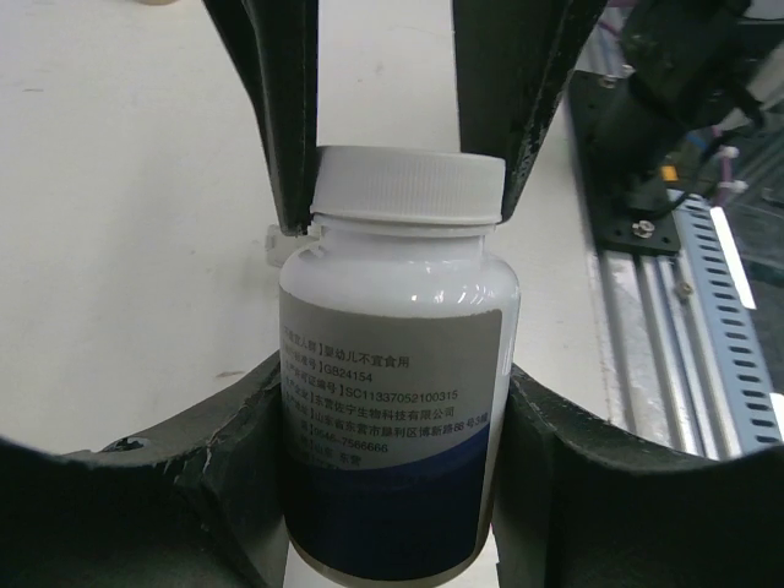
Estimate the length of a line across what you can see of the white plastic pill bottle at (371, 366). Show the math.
True size ~ 4.6 cm
Opposite edges: (281, 366), (511, 366)
Apparent size = 511 - 281 = 230 px
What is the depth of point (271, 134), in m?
0.083
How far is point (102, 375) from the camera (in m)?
0.260
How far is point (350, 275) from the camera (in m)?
0.084
